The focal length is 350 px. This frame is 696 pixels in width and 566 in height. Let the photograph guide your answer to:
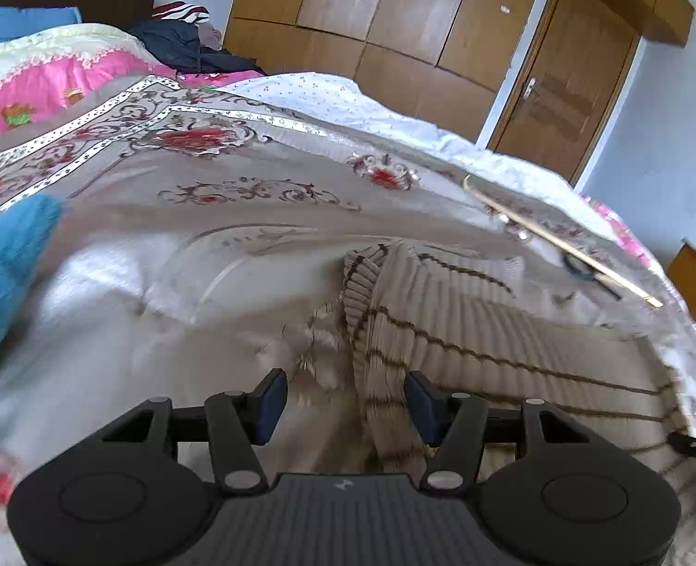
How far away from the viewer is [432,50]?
1628 mm

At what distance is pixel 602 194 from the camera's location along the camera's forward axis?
2.225m

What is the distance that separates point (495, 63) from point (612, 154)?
1455 mm

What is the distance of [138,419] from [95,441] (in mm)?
18

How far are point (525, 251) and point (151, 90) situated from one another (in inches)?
27.19

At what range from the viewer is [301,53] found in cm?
169.7

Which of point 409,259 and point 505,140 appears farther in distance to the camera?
point 505,140

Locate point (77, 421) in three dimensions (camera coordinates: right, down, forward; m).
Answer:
(-0.120, 0.060, 0.108)

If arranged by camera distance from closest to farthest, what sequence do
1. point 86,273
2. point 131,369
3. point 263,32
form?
point 131,369 → point 86,273 → point 263,32

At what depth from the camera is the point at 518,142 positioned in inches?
93.55

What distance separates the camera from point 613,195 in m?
2.094

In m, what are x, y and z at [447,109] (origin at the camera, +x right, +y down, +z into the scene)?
(0.608, -1.060, 1.850)

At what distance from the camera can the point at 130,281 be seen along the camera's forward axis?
174 millimetres

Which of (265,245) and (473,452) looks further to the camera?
(265,245)

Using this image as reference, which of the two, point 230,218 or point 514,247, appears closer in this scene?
point 230,218

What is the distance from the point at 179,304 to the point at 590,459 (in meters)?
0.197

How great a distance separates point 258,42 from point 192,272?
2104mm

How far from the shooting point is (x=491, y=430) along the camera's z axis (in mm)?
87

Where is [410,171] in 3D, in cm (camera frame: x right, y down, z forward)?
(9.3, -16.6, 48.8)

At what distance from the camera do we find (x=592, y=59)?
5.887 ft

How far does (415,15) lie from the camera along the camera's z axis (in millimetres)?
1504

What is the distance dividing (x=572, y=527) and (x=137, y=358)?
0.590 ft

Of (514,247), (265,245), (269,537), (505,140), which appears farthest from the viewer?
(505,140)
